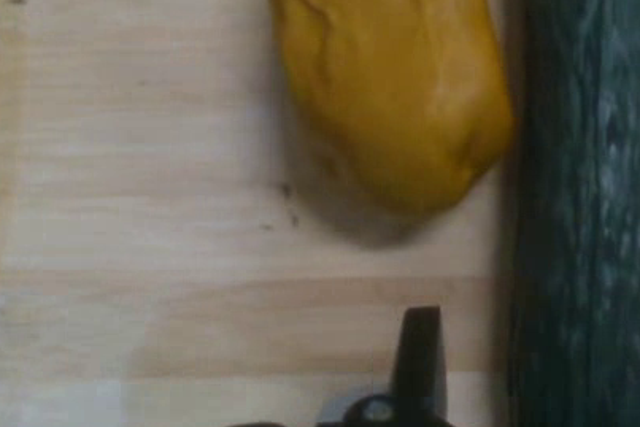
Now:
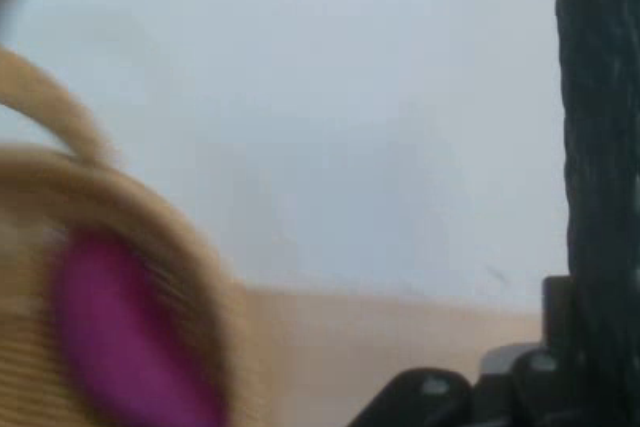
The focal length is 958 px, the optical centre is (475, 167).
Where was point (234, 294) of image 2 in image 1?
out of view
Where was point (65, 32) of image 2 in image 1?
out of view
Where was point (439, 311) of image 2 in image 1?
out of view
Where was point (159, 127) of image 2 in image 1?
out of view
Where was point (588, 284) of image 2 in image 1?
moved
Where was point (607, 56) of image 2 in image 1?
moved
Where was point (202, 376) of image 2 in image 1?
out of view
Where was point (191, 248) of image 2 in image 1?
out of view
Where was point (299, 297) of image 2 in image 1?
out of view
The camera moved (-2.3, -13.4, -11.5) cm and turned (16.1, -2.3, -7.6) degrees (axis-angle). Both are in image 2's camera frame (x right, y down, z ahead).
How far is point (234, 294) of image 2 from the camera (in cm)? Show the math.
Same point in image 1: out of view, so can't triangulate
Estimated depth ≈ 39.7 cm
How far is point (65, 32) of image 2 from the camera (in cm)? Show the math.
Same point in image 1: out of view, so can't triangulate
Estimated depth ≈ 53.0 cm
